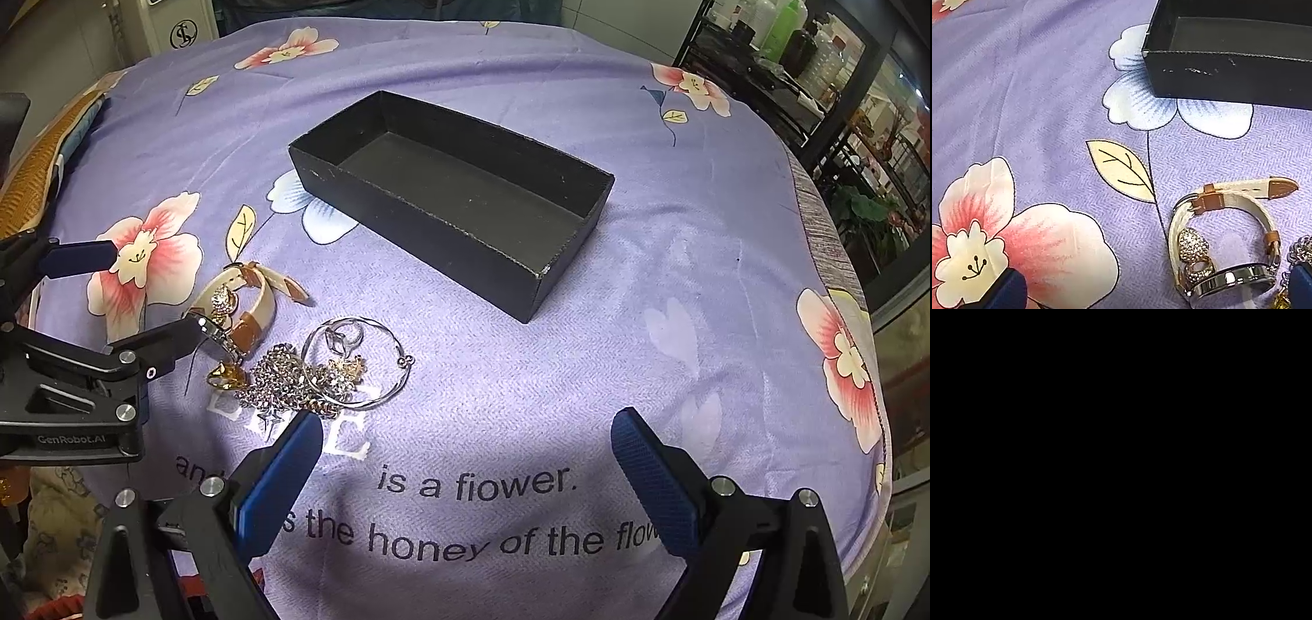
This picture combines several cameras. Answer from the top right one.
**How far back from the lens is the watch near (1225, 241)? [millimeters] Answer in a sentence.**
The watch near (1225, 241) sits 158 millimeters from the camera.

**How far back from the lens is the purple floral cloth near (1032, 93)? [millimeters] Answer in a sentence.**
The purple floral cloth near (1032, 93) sits 250 millimeters from the camera.

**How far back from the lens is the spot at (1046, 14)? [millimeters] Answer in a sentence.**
The spot at (1046, 14) sits 269 millimeters from the camera.

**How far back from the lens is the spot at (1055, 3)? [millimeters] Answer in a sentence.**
The spot at (1055, 3) sits 271 millimeters from the camera.

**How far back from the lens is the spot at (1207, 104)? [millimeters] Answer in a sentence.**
The spot at (1207, 104) sits 208 millimeters from the camera.

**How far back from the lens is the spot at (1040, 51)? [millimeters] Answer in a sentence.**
The spot at (1040, 51) sits 272 millimeters from the camera.

